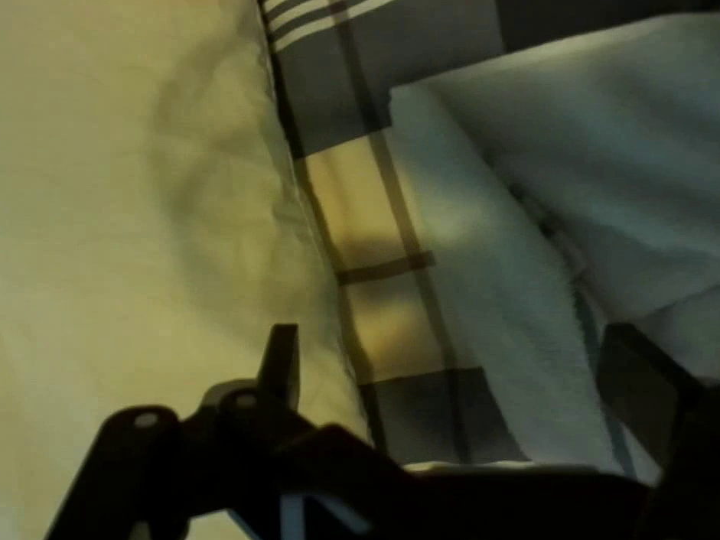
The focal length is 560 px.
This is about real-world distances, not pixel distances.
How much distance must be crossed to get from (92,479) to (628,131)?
24.0 cm

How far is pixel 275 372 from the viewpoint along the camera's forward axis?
12.9cm

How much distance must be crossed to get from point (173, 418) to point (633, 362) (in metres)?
0.11

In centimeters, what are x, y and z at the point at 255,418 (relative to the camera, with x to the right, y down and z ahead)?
(-2.0, 2.9, 10.9)

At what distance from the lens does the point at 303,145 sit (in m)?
0.32

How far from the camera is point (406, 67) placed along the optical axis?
0.938 ft

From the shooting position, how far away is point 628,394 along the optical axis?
0.479 ft

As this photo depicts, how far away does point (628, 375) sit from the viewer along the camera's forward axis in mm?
146

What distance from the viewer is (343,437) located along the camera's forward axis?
0.312ft

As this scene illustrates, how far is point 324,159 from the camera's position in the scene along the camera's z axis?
1.041ft

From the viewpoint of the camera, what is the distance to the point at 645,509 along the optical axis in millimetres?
83

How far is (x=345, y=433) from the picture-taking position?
97 mm

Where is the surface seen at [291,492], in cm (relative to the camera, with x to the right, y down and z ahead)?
(-1.2, 3.7, 9.3)

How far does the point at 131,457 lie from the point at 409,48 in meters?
0.24

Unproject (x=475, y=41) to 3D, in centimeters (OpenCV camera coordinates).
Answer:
(5.5, -10.9, 27.1)
